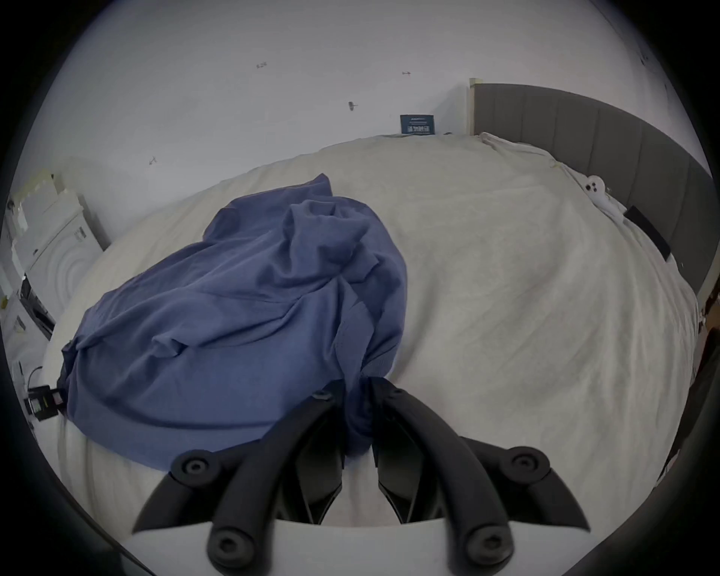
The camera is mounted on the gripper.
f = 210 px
**Question:** From where this photo was taken, how far away is the surface at (352, 327)?
**Answer:** 13.7 cm

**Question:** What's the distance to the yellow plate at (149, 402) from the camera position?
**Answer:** The camera can't see the yellow plate from here.

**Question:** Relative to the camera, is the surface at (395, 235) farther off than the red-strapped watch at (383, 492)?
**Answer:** I can't see the red-strapped watch here.

**Question:** Give the pixel coordinates of the shirt.
**Answer:** (241, 310)

